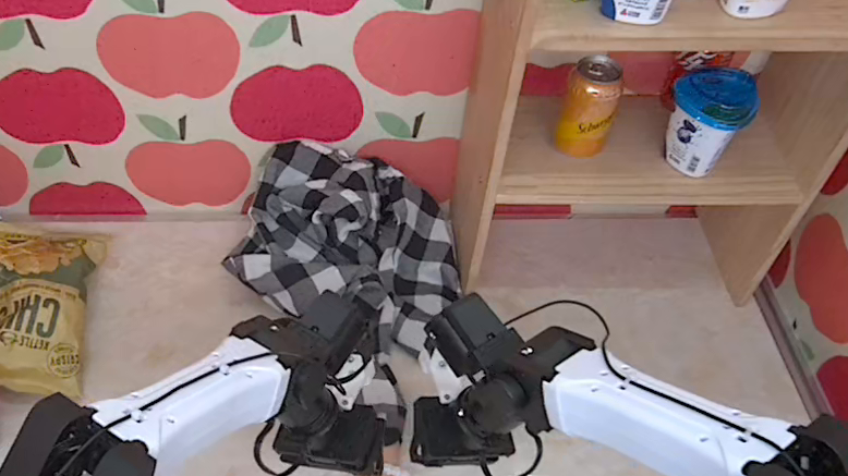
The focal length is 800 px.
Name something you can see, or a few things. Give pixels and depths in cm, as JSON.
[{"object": "yellow green chips bag", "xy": [23, 289], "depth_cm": 104.1}, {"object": "red white item behind cup", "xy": [752, 61], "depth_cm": 106.5}, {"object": "orange soda can", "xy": [591, 92], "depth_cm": 93.2}]
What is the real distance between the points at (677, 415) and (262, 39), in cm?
72.5
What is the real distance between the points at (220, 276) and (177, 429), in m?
0.616
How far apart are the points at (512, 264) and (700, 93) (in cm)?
35.8
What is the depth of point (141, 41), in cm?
103.9
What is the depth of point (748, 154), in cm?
97.0
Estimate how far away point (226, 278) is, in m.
1.142
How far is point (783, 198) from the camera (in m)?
0.965
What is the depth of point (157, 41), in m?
1.041
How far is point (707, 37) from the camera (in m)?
0.804
